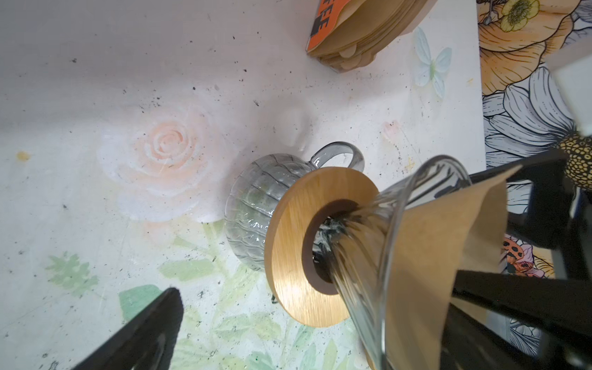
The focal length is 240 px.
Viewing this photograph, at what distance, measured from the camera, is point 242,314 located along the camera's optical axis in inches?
9.93

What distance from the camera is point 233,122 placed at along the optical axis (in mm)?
227

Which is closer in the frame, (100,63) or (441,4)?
(100,63)

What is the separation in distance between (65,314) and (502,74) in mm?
746

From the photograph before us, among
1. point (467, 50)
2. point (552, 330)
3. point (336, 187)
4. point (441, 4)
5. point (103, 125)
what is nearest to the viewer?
point (552, 330)

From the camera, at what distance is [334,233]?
15.4 centimetres

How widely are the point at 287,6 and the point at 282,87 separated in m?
0.081

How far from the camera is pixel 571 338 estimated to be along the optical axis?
3.39 inches

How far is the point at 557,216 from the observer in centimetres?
15.8

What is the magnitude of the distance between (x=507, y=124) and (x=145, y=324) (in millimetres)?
683

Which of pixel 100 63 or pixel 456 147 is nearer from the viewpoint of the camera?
pixel 100 63

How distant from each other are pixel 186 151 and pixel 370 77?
0.245 m

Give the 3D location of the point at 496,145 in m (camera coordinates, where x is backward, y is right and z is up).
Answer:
(-0.530, 0.457, 0.086)

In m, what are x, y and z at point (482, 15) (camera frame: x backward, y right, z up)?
(-0.479, 0.400, 0.339)

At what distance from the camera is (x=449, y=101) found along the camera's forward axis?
407 millimetres

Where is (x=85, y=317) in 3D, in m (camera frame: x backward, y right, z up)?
(-0.188, -0.160, -0.093)

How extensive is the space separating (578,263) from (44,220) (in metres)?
0.345

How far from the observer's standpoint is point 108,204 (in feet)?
0.613

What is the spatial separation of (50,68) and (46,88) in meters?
0.013

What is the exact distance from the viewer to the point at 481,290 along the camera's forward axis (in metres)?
0.106

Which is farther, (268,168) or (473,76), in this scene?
(473,76)

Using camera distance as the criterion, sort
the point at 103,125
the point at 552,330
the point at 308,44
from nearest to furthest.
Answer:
the point at 552,330 < the point at 103,125 < the point at 308,44

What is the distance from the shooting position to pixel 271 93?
242 millimetres
